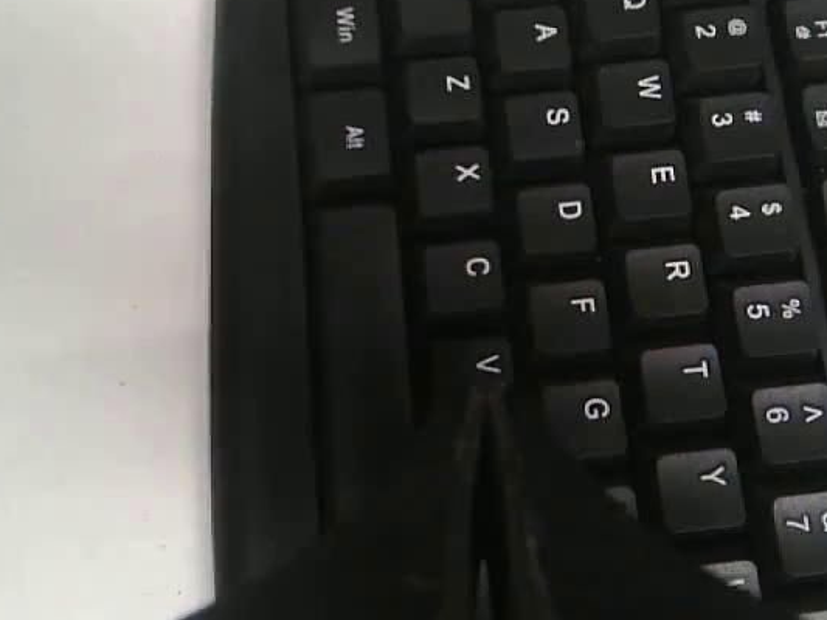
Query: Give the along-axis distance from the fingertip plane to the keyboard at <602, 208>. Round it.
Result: That'd be 4 cm.
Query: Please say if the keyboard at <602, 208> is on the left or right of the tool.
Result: right
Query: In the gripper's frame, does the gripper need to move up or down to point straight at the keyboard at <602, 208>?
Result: You'd move up.
